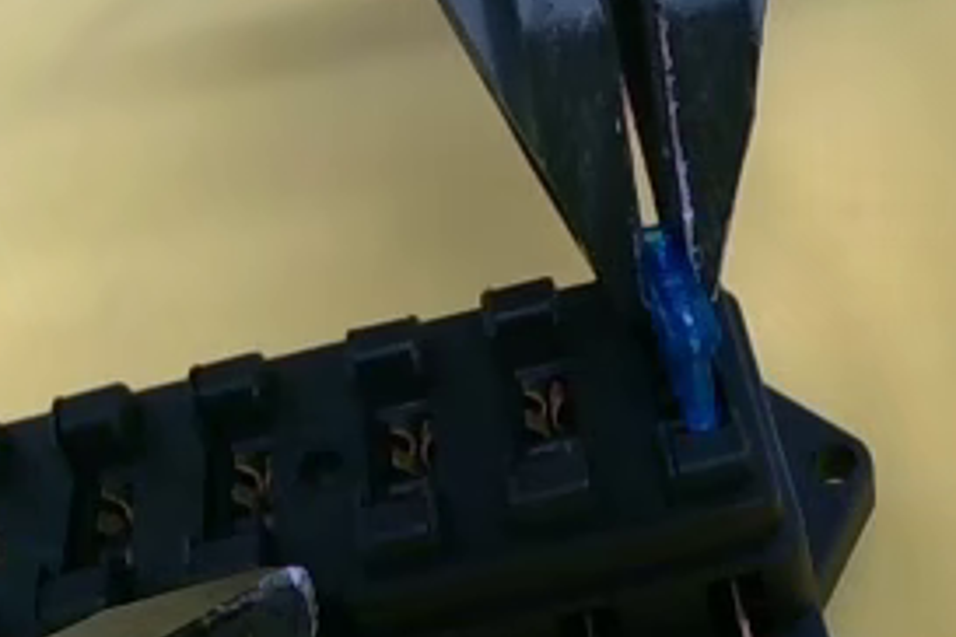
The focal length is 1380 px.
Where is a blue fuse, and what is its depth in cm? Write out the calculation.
Location: (677, 306)
Edges: (657, 230), (717, 428)
Size in pixels = √((717 - 657)² + (428 - 230)²) = 207 px
Real size ≈ 2.0 cm
Depth = focal length · real size / size in pixels = 1380 · 2.0 / 207 = 13.3 cm
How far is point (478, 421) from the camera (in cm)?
14.0
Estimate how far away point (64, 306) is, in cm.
19.4
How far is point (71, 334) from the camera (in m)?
0.192
